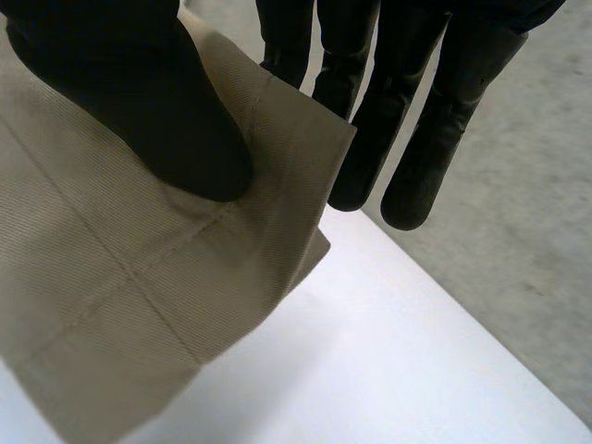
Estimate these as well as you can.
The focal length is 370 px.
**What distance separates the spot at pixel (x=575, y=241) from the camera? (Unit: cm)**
Approximately 56.6 centimetres.

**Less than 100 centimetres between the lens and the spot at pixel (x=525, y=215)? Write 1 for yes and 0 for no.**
1

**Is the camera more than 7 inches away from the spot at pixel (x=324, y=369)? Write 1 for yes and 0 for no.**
1

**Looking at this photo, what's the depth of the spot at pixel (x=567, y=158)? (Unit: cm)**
Approximately 55.6 centimetres.

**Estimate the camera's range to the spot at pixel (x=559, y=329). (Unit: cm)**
Approximately 59.7 centimetres.

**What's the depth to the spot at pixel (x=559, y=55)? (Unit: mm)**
Approximately 542 millimetres.

